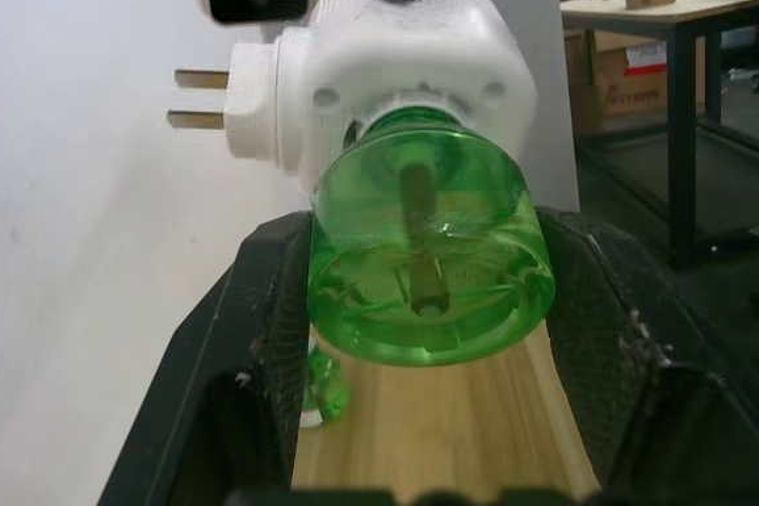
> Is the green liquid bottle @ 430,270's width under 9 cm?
Yep
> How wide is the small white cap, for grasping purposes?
~1.1 cm
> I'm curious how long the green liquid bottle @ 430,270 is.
~5.2 cm
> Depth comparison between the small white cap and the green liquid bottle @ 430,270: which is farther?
The small white cap
